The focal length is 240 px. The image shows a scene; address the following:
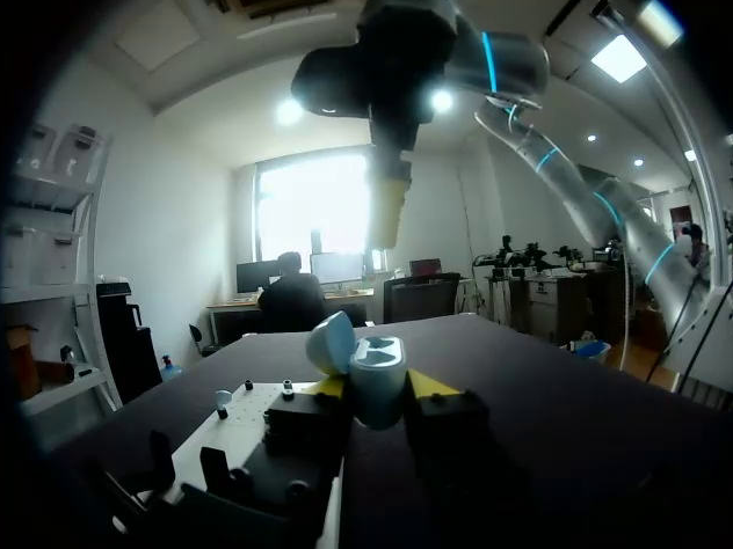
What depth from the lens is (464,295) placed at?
2.507 m

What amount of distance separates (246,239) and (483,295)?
2.885m

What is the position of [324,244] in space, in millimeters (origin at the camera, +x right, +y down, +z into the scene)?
(-488, -341, 2774)

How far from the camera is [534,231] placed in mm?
2389

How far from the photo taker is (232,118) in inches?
70.25

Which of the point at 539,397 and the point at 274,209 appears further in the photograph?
the point at 274,209

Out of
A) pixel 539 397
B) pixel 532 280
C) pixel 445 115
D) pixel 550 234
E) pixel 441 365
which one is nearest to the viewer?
pixel 539 397

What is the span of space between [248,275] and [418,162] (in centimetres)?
241.3

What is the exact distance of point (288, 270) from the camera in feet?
5.737

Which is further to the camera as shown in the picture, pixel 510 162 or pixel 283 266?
pixel 510 162

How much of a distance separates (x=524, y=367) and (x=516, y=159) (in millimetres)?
3091

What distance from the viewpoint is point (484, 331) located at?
18.54 inches

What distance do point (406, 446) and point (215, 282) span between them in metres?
2.706

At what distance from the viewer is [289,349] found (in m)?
0.506

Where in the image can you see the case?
(376, 377)

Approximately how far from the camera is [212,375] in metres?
0.341

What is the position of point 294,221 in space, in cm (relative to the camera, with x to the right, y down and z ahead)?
(-86.9, -63.1, 278.8)

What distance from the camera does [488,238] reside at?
270.7cm
